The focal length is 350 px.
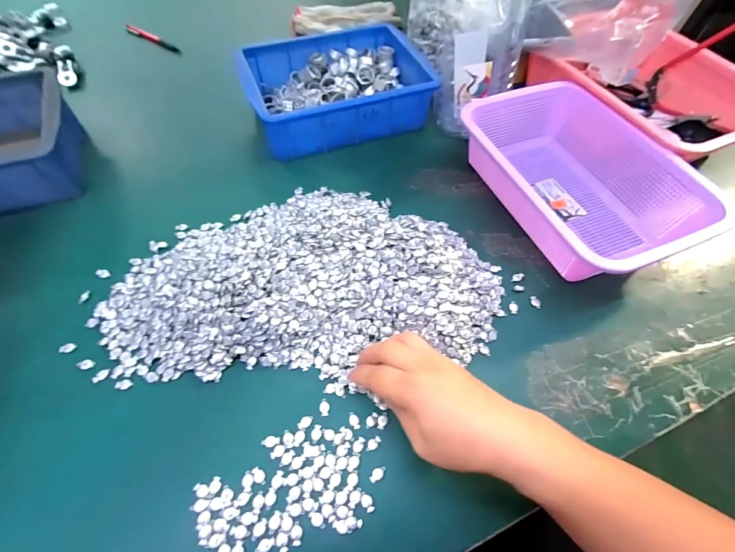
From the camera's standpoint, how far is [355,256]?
369 millimetres

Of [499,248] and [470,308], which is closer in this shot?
[470,308]

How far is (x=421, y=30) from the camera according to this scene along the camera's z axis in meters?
0.521

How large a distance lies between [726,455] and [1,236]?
149.6 cm

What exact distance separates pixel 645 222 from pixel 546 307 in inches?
7.03

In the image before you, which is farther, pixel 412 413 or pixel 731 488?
pixel 731 488

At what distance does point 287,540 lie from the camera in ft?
0.838

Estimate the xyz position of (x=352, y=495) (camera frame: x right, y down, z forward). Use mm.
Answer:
(-12, 170, 272)

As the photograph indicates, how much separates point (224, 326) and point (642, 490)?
0.332 meters

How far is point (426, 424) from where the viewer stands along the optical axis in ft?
0.771

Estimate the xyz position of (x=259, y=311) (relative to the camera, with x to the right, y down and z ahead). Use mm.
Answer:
(-100, 33, 325)

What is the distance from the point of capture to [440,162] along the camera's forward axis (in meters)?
0.480

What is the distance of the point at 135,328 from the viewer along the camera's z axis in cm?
33.4

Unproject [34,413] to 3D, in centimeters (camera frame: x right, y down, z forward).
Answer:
(-27.3, 11.3, 28.7)

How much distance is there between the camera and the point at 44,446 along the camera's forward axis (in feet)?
0.898

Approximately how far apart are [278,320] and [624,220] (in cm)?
43.1

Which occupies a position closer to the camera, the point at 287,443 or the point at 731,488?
the point at 287,443

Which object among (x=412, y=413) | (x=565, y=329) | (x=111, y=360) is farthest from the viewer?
(x=565, y=329)

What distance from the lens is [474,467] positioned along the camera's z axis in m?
0.224

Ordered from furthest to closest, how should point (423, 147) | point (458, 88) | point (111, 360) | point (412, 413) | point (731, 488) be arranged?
point (731, 488)
point (423, 147)
point (458, 88)
point (111, 360)
point (412, 413)

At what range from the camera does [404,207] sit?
431 millimetres

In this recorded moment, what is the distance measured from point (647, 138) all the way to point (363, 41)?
406mm

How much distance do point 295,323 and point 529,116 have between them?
0.402m
